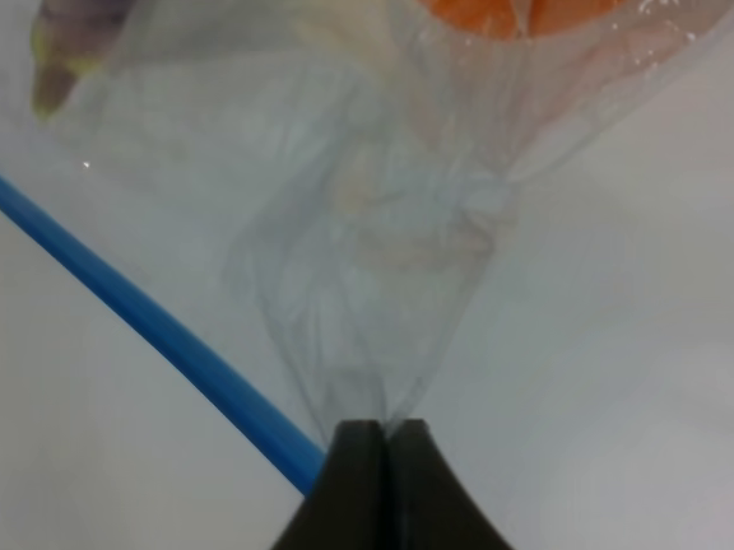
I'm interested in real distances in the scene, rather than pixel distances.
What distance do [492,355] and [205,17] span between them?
171 mm

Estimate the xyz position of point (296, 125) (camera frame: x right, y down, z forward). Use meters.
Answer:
(-0.025, -0.053, 0.274)

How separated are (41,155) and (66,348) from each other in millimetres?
87

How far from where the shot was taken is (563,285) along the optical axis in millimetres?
224

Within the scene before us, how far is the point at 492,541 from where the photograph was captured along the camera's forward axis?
0.083 m

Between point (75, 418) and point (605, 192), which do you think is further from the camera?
point (75, 418)

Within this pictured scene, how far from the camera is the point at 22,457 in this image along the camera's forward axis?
0.335 meters

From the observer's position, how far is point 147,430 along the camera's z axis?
0.987ft

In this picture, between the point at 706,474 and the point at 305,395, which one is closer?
the point at 706,474

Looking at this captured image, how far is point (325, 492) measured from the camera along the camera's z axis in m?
0.093

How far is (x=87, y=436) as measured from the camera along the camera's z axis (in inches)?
12.46

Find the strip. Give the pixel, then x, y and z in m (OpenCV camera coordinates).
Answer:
[140, 308], at (-0.090, 0.014, 0.306)

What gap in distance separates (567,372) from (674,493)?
0.136ft

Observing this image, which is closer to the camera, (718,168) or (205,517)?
(718,168)

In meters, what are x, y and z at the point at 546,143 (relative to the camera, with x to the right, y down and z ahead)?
(0.053, -0.039, 0.229)

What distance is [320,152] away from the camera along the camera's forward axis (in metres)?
0.269

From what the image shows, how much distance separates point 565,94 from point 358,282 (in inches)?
3.49

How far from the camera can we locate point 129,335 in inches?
12.13
